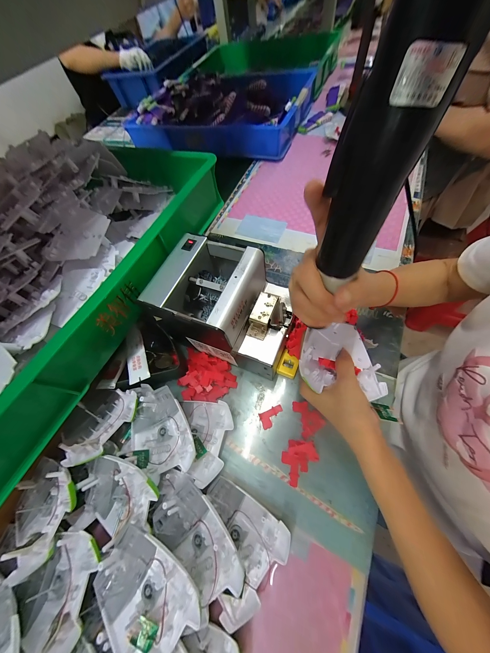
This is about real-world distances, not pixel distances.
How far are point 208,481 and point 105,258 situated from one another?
31.8cm

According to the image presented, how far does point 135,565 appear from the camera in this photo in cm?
22.1

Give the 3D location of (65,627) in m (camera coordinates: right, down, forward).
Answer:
(-0.178, 0.299, 0.209)

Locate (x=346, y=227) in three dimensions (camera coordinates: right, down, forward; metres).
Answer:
(0.072, -0.070, 0.150)

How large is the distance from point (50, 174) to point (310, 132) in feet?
2.230

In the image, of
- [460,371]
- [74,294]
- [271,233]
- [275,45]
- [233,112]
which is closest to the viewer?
[460,371]

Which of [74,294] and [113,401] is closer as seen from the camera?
[74,294]

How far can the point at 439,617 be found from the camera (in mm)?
190

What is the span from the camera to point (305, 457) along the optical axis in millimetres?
279

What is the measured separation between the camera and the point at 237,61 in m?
0.882

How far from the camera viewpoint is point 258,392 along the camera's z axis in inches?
13.08

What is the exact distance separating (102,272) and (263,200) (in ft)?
1.422

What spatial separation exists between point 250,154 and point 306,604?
88.3 cm

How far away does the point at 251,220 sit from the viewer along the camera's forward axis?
1.666 feet

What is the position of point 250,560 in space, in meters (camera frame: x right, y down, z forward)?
(0.006, 0.268, 0.242)

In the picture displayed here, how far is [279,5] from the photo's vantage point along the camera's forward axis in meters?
1.153

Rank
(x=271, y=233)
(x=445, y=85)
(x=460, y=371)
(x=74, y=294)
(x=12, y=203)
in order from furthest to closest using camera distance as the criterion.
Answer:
(x=271, y=233)
(x=12, y=203)
(x=74, y=294)
(x=460, y=371)
(x=445, y=85)

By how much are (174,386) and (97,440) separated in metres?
0.116

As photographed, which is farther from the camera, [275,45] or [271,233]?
[275,45]

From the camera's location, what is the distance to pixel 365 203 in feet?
0.442

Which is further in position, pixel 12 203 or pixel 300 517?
pixel 12 203

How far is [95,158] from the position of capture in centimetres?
36.3

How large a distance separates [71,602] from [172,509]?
0.397 ft
